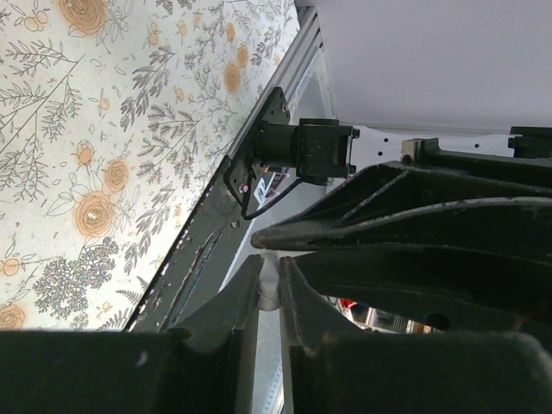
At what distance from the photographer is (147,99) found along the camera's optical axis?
36.8 cm

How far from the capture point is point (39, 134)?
0.909 ft

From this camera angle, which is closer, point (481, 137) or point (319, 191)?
point (481, 137)

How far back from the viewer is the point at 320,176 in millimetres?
498

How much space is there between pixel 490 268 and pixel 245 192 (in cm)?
42.3

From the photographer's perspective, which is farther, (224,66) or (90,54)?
(224,66)

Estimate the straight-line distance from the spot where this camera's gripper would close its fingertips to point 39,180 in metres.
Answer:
0.23

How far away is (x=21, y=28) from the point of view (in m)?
0.26

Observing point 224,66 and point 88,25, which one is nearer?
point 88,25

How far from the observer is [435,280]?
14.8cm

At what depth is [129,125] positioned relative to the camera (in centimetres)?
35.2

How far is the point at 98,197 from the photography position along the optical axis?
1.089 feet

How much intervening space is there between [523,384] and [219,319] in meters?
0.06

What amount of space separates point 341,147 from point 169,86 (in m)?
0.22

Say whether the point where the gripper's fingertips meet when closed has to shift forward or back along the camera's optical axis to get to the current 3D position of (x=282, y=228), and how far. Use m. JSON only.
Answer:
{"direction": "forward", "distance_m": 0.022}

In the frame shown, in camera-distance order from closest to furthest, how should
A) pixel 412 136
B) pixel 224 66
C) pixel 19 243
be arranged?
1. pixel 19 243
2. pixel 224 66
3. pixel 412 136

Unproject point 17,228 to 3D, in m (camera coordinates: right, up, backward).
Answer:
(-0.191, -0.016, -0.272)

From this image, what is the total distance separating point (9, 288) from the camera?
0.27 metres

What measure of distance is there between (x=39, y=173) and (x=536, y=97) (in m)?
0.80

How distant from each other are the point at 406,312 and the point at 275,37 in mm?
533

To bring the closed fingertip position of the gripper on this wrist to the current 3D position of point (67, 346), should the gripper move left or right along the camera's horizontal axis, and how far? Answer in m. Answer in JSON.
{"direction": "left", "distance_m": 0.016}

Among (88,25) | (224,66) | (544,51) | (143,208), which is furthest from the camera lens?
(544,51)

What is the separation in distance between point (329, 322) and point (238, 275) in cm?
4.1

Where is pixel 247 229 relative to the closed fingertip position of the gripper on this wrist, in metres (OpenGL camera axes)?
(-0.042, -0.015, -0.425)

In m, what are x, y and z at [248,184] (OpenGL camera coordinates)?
(-0.040, 0.033, -0.541)

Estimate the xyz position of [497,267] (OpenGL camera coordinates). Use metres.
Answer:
(0.085, -0.023, -0.142)

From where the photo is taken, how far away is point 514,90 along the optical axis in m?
0.69
